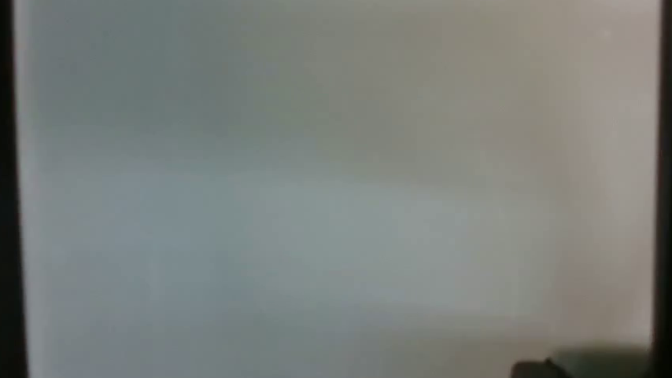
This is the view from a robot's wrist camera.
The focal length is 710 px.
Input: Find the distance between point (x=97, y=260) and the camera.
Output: 13 cm
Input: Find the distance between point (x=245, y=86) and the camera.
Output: 11 cm
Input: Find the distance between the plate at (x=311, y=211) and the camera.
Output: 12 cm
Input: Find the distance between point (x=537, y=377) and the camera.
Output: 11 cm
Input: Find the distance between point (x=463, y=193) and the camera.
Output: 11 cm
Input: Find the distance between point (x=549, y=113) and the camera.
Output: 11 cm
